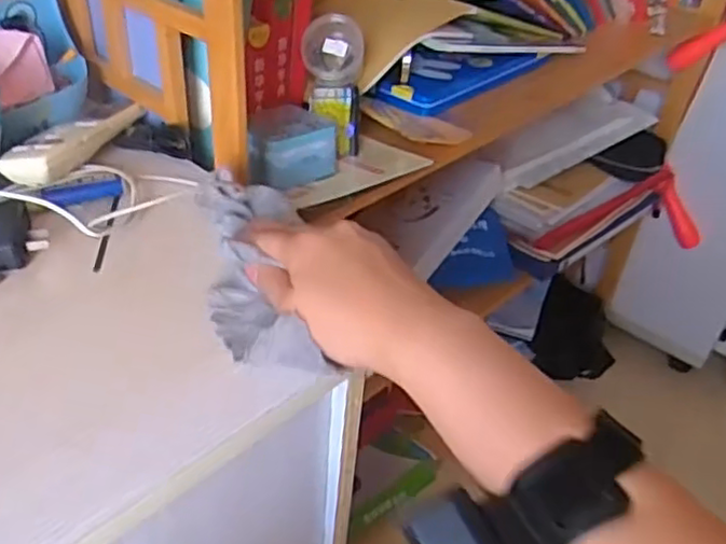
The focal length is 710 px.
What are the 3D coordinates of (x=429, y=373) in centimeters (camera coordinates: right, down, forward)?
(3.1, 4.9, 34.6)

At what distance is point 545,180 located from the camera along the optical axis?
110.8 centimetres

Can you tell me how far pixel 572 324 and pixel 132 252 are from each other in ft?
3.18

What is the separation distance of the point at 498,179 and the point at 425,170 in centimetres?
38.6

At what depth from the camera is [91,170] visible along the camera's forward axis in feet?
1.69

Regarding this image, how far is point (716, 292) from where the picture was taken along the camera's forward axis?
1313 mm

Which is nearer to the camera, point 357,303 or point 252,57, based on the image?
point 357,303

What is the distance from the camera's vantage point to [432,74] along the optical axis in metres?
0.85

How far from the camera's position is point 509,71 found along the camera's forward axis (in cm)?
86.9

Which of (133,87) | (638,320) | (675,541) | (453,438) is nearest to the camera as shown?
(675,541)

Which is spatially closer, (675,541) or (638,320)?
(675,541)

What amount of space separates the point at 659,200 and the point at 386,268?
3.304 ft

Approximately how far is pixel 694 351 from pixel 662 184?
331 mm

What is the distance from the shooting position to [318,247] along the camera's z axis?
39.5cm

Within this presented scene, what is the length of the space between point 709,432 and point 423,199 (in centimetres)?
76.4

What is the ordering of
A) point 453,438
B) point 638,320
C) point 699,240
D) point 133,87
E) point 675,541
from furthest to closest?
1. point 638,320
2. point 699,240
3. point 133,87
4. point 453,438
5. point 675,541

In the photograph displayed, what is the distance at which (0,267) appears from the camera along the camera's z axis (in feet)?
1.46

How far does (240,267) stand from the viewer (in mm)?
446

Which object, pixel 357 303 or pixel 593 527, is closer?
pixel 593 527

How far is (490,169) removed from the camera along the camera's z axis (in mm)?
1044

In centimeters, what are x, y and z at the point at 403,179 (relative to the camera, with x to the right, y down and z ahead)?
(3.6, -8.6, 68.8)

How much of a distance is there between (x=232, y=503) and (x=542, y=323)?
94.5 cm

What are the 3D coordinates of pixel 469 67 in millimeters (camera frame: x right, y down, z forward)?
(119, -237, 871)
